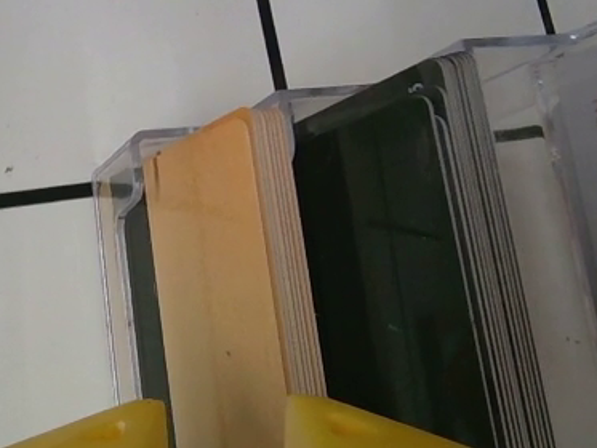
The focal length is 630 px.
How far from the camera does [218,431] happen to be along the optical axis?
0.115 m

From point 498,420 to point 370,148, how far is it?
4.5cm

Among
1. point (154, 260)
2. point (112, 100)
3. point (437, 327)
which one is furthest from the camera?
point (112, 100)

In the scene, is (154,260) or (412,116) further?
(154,260)

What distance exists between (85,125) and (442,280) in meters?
0.099

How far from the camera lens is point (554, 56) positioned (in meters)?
0.113

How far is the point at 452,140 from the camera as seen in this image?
0.320ft

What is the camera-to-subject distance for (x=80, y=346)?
0.476 ft

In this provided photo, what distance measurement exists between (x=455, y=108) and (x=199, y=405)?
2.76 inches

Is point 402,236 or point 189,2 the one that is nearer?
point 402,236

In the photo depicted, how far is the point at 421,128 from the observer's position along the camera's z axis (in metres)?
0.100

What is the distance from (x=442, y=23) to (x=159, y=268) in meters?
0.126

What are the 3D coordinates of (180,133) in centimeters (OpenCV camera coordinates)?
(-3.0, -2.3, 16.0)

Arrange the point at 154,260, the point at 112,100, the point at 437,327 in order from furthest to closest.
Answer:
1. the point at 112,100
2. the point at 154,260
3. the point at 437,327

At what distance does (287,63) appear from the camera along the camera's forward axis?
0.585ft

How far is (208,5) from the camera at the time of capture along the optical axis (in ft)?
0.564

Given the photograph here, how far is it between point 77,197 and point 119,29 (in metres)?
0.047

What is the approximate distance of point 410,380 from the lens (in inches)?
3.99

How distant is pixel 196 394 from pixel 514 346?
58mm

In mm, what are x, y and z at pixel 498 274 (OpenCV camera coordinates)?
(29, 7, 97)

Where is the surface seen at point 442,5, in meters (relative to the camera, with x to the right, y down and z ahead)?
(0.045, -0.069, 0.203)

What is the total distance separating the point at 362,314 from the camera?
0.351ft

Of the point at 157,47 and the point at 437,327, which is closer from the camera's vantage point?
the point at 437,327
